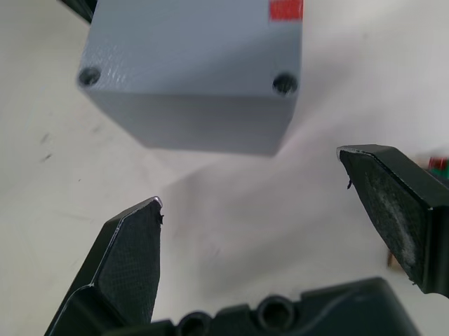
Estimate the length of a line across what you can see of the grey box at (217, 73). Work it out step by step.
True size ≈ 6.5 cm
Edge pixels: (79, 67), (300, 78)
Apparent size = √((300 - 79)² + (78 - 67)²) = 221 px
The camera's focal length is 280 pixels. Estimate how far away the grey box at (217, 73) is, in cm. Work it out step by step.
Distance from the camera = focal length · true size / apparent size = 280 · 6.5 / 221 = 8.2 cm
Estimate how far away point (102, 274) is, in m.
0.07
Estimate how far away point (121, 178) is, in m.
0.12
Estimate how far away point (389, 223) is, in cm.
7.7
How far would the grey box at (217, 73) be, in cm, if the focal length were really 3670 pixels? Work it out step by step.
Distance from the camera = focal length · true size / apparent size = 3670 · 6.5 / 221 = 107.9 cm
